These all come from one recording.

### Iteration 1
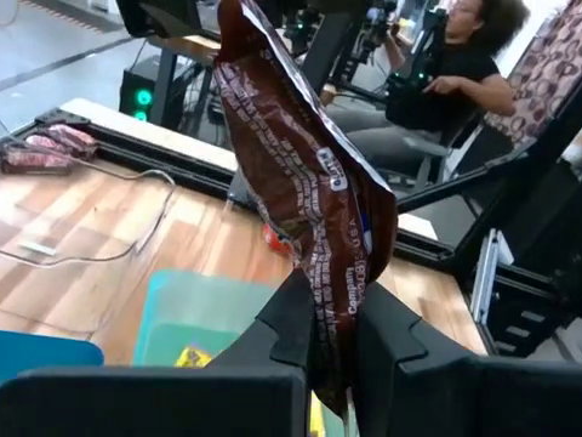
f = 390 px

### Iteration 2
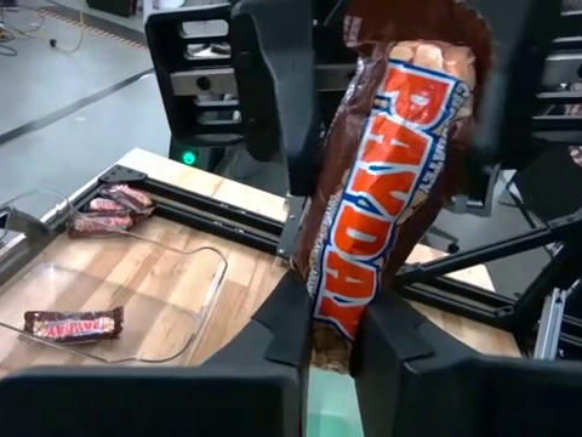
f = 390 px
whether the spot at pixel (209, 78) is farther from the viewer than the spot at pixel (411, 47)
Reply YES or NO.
YES.
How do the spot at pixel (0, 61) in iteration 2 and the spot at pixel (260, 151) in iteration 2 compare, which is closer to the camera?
The spot at pixel (260, 151) in iteration 2.
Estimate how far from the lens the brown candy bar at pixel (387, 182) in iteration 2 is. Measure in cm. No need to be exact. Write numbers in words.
Eight centimetres.
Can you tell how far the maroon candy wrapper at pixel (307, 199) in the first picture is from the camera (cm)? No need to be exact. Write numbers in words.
Nine centimetres.
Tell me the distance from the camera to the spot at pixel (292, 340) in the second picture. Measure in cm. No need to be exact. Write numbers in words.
Seven centimetres.
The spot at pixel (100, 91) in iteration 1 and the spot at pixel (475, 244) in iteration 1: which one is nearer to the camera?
The spot at pixel (475, 244) in iteration 1.
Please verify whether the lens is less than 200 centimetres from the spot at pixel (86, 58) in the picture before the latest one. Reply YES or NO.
NO.
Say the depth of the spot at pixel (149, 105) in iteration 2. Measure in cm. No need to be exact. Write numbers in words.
Three hundred twelve centimetres.
